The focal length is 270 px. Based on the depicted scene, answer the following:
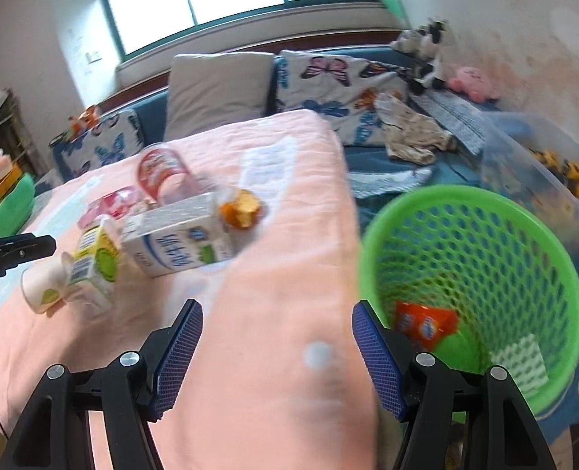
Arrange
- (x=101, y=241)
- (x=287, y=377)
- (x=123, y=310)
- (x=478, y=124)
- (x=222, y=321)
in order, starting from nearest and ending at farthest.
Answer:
(x=287, y=377) < (x=222, y=321) < (x=123, y=310) < (x=101, y=241) < (x=478, y=124)

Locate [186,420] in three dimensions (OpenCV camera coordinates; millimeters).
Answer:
(-78, 144, 166)

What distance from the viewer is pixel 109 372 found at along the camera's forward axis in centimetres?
6.1

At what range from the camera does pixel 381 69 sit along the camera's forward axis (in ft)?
3.302

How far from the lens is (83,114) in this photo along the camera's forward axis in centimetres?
115.5

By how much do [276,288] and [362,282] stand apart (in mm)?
78

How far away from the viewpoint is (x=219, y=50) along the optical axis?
1.542 meters

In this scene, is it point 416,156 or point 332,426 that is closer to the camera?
point 332,426

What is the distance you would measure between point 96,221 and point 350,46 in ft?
4.778

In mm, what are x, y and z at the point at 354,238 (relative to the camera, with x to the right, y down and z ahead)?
(67, 4, 276)

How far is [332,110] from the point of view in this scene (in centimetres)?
105.1

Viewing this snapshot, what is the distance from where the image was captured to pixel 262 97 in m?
1.110

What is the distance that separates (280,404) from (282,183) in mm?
279

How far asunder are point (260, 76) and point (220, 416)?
1.231 meters

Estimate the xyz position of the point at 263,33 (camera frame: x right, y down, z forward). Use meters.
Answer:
(-0.162, -1.365, 1.488)

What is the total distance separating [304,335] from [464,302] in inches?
12.44

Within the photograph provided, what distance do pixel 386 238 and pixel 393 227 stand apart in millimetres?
18

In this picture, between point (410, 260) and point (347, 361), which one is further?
point (410, 260)

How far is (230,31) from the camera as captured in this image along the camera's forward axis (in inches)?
57.51

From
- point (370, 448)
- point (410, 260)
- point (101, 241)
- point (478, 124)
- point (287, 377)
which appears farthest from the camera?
point (478, 124)

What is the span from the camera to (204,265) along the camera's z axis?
28.5 cm

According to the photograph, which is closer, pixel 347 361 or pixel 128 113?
pixel 347 361

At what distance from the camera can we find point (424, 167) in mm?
819
